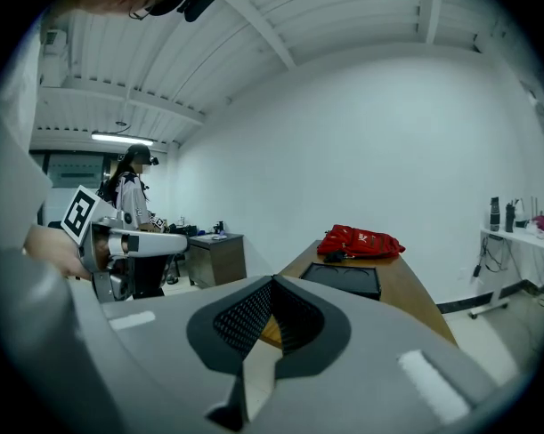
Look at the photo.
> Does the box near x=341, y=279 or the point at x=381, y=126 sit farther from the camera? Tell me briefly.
The point at x=381, y=126 is further away.
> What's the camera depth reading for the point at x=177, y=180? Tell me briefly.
The camera is 9.2 feet from the point at x=177, y=180.
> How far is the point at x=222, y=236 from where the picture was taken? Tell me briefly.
Depth: 5.4 feet.
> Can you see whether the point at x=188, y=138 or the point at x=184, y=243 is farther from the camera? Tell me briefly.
The farther one is the point at x=188, y=138.
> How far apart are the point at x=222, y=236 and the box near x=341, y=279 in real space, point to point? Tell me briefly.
About 5.0 feet apart.
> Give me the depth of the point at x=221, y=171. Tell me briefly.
It's about 6.0 feet away.
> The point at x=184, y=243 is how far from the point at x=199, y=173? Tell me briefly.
I'd say 8.1 feet.
